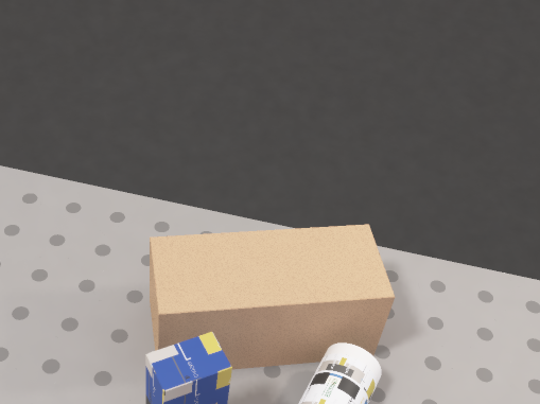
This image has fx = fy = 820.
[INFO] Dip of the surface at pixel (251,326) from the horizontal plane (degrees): 90°
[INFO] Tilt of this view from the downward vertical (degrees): 46°
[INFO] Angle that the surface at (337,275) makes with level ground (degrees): 0°
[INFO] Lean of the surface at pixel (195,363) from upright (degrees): 90°
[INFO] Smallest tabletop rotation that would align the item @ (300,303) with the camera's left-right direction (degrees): 11°
